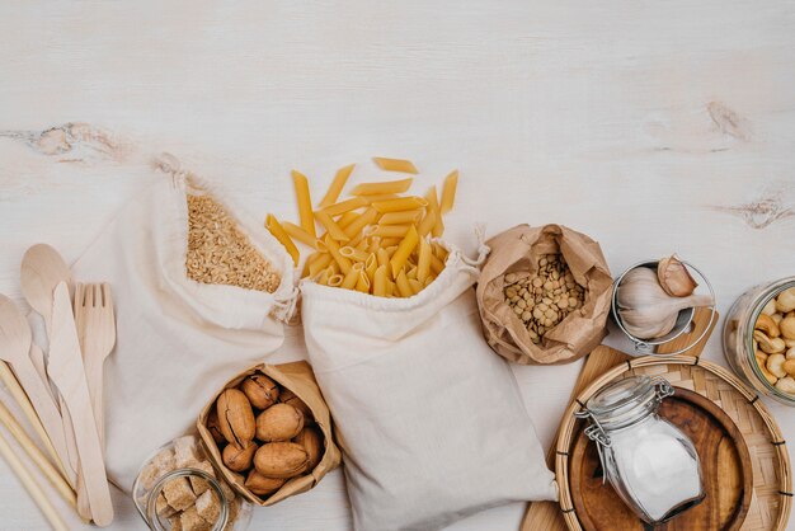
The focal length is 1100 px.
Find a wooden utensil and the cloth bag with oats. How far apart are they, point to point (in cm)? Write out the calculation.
Wooden utensil: at (78, 404), depth ≈ 67.0 cm
Cloth bag with oats: at (180, 311), depth ≈ 68.5 cm
Gap in the image plane ≈ 8.1 cm
Depth gap = 68.5 − 67.0 = 1.5 cm
Straight-line distance = √(gap in the image plane² + depth gap²) = √(8.1² + 1.5²) = 8.2 cm
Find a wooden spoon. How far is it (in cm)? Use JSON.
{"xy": [41, 302], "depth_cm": 67.8}
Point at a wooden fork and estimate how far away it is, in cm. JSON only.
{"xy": [95, 341], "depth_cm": 68.1}
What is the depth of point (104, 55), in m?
0.71
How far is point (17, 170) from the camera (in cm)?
70.4
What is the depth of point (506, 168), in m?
0.73
